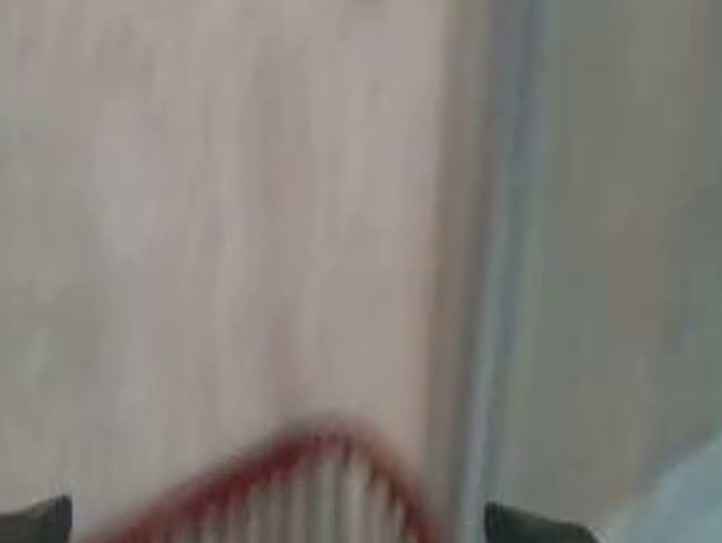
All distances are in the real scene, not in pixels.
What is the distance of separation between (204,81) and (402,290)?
21.1 cm

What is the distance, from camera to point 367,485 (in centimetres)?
64.2

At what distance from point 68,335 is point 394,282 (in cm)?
24.4

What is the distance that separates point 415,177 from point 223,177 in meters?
0.15

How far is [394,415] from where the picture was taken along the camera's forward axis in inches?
25.93

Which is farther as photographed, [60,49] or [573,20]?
[573,20]

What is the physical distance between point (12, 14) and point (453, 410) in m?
0.38

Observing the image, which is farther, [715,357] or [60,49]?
[715,357]

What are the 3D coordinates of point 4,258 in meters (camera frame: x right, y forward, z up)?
(-0.180, 0.419, 0.005)

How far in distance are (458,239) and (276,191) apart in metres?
0.14

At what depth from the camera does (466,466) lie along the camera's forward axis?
65.9 centimetres

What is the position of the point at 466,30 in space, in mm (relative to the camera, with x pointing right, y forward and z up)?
(64, 563, 115)

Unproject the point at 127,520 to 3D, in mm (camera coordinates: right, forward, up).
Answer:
(-144, 523, -114)

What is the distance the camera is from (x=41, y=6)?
396 millimetres

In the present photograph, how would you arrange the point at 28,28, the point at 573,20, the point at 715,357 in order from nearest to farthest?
the point at 28,28 < the point at 573,20 < the point at 715,357

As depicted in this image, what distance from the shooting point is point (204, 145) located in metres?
0.48

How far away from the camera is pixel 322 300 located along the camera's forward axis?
0.58m

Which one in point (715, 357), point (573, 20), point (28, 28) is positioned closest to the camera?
point (28, 28)

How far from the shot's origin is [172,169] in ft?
1.55

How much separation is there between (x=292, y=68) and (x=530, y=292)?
23.1cm

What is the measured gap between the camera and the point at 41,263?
0.43 metres

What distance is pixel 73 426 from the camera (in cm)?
47.7
